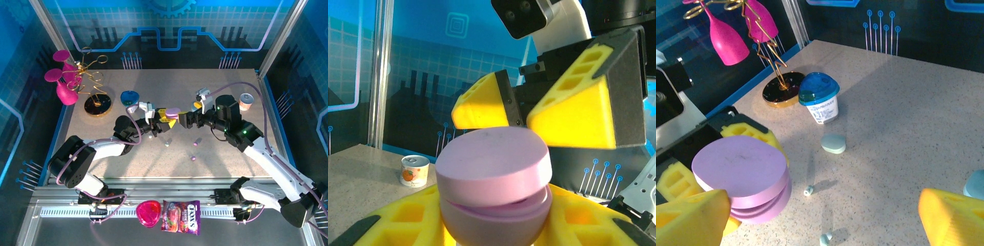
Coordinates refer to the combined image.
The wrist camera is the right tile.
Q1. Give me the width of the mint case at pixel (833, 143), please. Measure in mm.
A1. 56

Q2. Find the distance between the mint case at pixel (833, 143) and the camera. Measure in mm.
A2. 449

